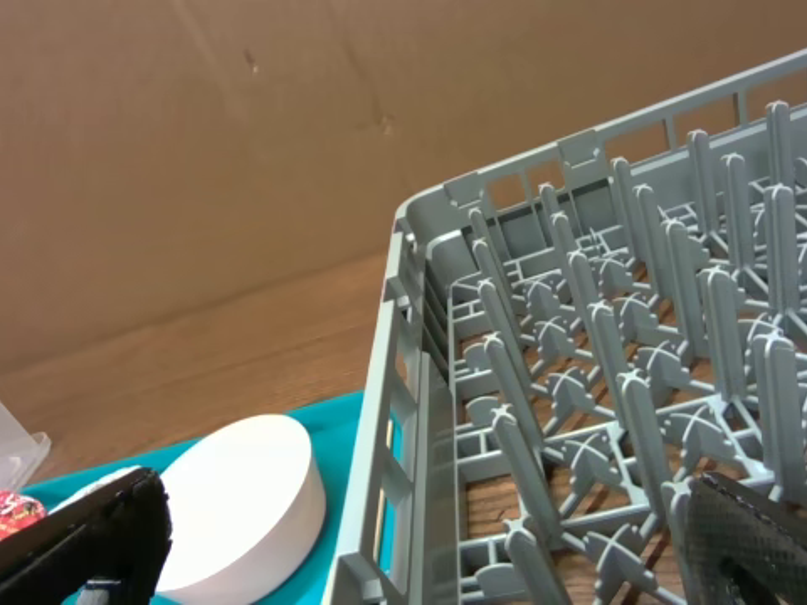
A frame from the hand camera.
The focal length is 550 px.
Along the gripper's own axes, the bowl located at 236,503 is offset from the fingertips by 10.7 cm to the left, 15.9 cm down and 15.7 cm forward.
